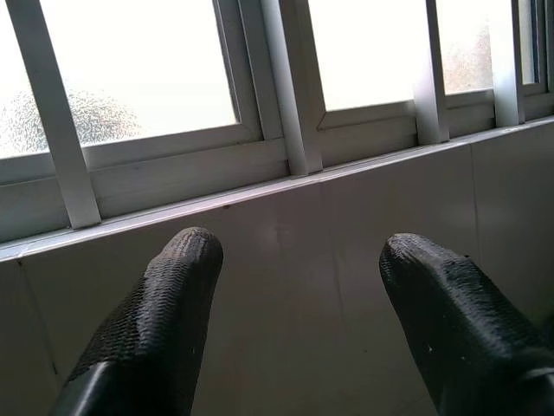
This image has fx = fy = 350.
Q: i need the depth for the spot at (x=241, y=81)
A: Its depth is about 355 millimeters.
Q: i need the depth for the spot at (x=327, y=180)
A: Its depth is about 290 millimeters.
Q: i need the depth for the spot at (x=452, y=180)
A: Its depth is about 365 millimeters.
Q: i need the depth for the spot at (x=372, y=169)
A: Its depth is about 311 millimeters.
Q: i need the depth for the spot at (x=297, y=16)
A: Its depth is about 347 millimeters.
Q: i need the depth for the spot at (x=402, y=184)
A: Its depth is about 330 millimeters.
